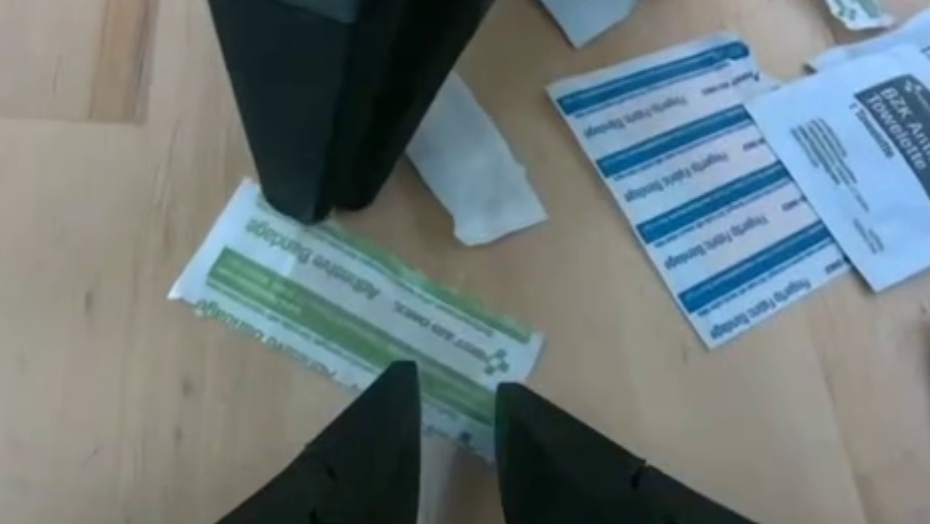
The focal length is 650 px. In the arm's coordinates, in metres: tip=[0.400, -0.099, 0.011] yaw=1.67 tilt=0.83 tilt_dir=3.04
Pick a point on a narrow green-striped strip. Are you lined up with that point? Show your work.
Narrow green-striped strip: pixel (347, 309)
Going straight down, the gripper lands at: (454, 408)
Offset right in the picture ≈ -0.019 m
Offset up in the picture ≈ 0.016 m
Picture right, in the arm's axes = (cos(yaw), sin(yaw)) = (cos(1.67), sin(1.67)) = (-0.099, 0.995)
Picture up, in the arm's axes = (-sin(yaw), cos(yaw)) = (-0.995, -0.099)
Move = offset right × picture right + offset up × picture up = -0.019 × (-0.099, 0.995) + 0.016 × (-0.995, -0.099) = (-0.014, -0.020) m
Goal = tip + move = (0.400, -0.099) + (-0.014, -0.020) = (0.386, -0.119) m
Length of the move = √((-0.014)² + (-0.020)²) = 0.024 m
Lined up (within 0.02 m)? 0.024 ≥ 0.02, so no
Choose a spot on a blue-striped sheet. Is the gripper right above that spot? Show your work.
Blue-striped sheet: pixel (691, 166)
Going straight down, the gripper lands at: (454, 408)
Offset right in the picture ≈ 0.054 m
Offset up in the picture ≈ 0.054 m
Picture right, in the arm's axes = (cos(yaw), sin(yaw)) = (cos(1.67), sin(1.67)) = (-0.099, 0.995)
Picture up, in the arm's axes = (-sin(yaw), cos(yaw)) = (-0.995, -0.099)
Move = offset right × picture right + offset up × picture up = 0.054 × (-0.099, 0.995) + 0.054 × (-0.995, -0.099) = (-0.059, 0.048) m
Goal = tip + move = (0.400, -0.099) + (-0.059, 0.048) = (0.341, -0.051) m
Length of the move = √((-0.059)² + 0.048²) = 0.076 m
Lined up (within 0.02 m)? 0.076 ≥ 0.02, so no
